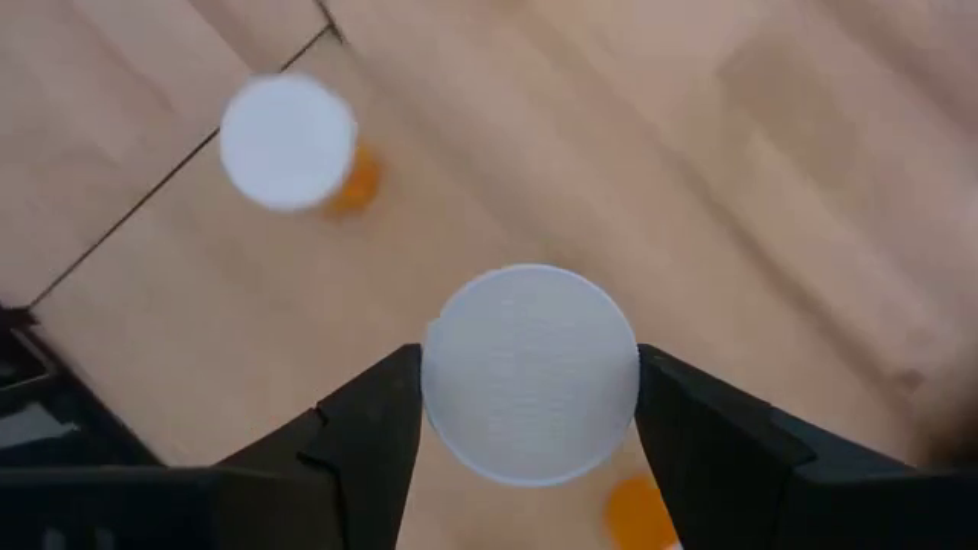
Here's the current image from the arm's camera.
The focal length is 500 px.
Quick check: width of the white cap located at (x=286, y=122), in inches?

Around 1.7 inches.

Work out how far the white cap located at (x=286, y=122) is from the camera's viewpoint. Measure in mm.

Around 164 millimetres.

